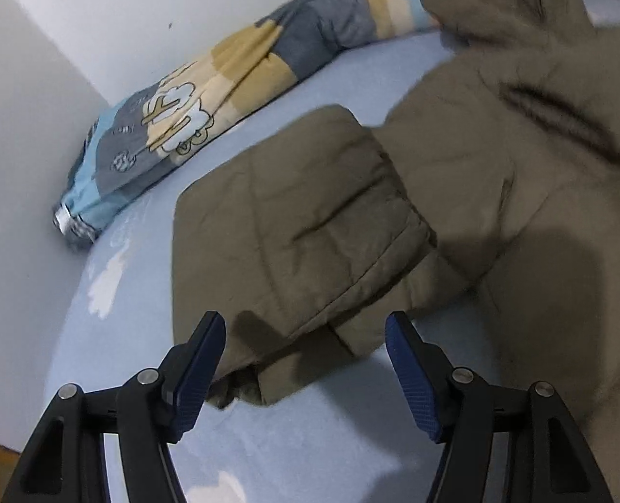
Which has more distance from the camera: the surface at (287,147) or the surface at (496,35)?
the surface at (496,35)

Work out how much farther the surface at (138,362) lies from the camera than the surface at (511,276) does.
approx. 14.0 centimetres

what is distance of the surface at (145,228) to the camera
approx. 42.9 centimetres

